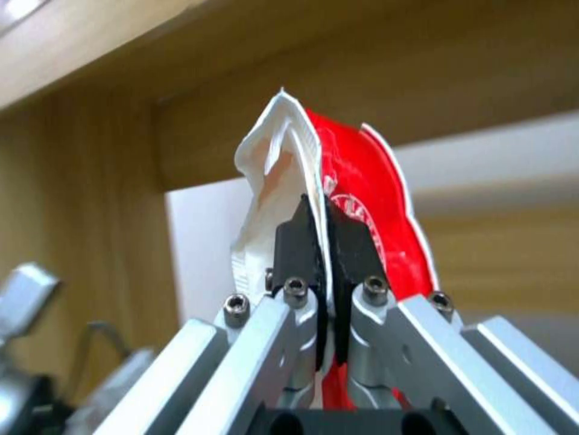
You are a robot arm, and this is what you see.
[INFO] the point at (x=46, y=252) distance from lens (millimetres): 528
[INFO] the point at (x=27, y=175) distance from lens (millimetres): 511
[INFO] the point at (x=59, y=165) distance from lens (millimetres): 557
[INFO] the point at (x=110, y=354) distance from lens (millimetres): 622
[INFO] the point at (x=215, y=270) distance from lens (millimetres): 1110
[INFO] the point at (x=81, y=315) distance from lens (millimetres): 576
